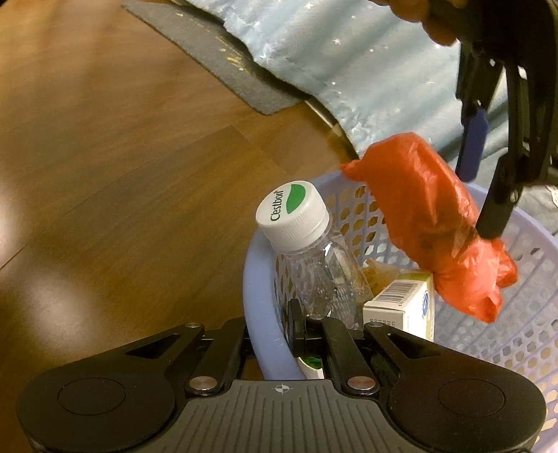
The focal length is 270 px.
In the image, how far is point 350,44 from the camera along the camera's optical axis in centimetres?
54.8

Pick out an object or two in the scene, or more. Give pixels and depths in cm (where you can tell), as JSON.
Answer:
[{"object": "clear bottle", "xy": [319, 265]}, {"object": "small carton", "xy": [398, 309]}, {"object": "basket", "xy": [535, 298]}, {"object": "orange bag", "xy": [434, 222]}, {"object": "grey mat", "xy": [225, 71], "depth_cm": 58.6}]

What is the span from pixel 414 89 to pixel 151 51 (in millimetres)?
678

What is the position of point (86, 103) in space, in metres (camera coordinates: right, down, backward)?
(-0.261, -0.176, -0.265)

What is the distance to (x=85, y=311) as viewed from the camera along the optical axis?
0.516 ft

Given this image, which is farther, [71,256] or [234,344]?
[71,256]

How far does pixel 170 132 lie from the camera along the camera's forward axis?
1.098 feet

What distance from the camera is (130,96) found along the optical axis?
0.326 meters

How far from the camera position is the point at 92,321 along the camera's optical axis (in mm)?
157

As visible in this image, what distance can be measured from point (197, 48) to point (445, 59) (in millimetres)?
675

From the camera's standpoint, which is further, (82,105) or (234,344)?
(82,105)

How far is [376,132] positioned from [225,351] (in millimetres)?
762

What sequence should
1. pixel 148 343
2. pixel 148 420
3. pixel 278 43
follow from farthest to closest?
pixel 278 43 → pixel 148 343 → pixel 148 420

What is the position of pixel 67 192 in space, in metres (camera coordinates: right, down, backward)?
(-0.203, -0.037, -0.195)

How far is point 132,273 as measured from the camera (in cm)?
20.1

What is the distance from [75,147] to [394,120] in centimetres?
74.5

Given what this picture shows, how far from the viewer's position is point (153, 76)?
1.293 feet

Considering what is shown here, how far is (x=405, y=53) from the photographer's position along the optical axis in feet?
1.756
